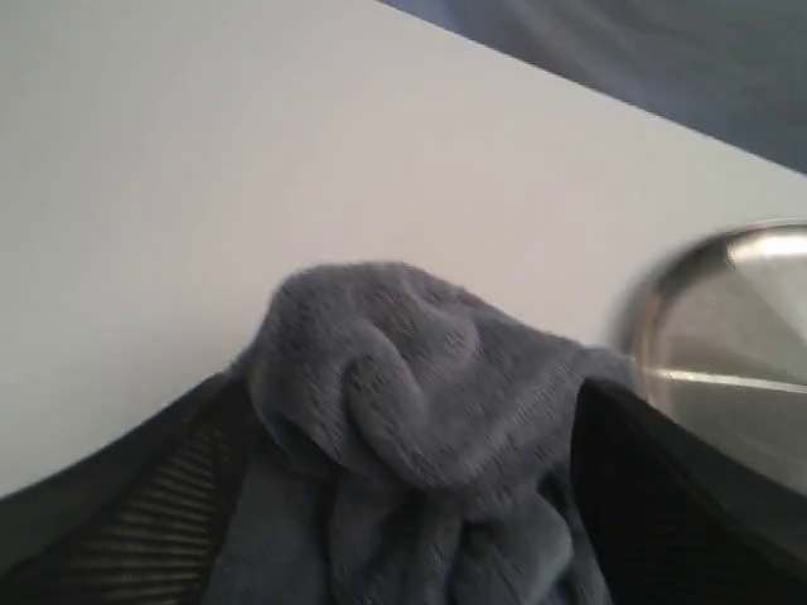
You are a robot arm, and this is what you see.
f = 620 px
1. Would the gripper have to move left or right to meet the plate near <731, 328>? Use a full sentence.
With the gripper as reference, the plate near <731, 328> sits to the right.
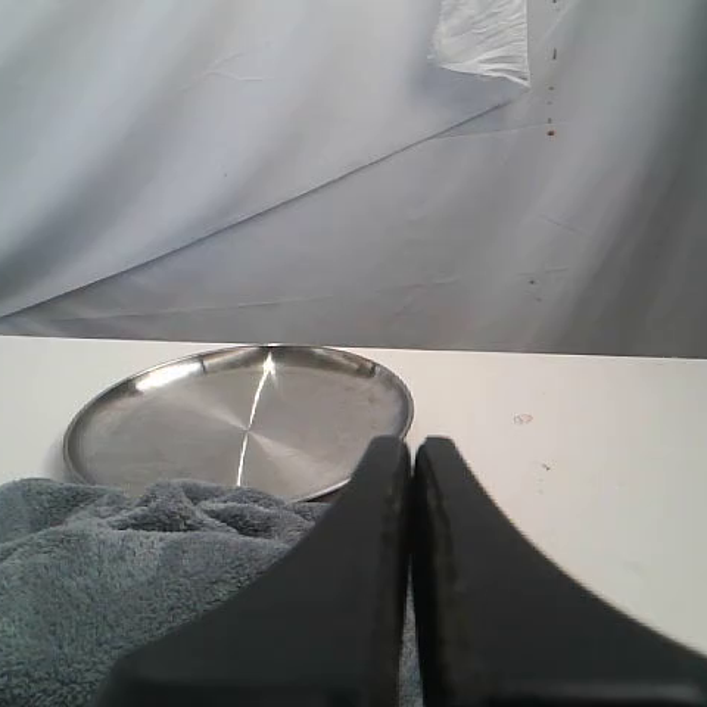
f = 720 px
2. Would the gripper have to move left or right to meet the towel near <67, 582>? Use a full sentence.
With the gripper as reference, the towel near <67, 582> sits to the left.
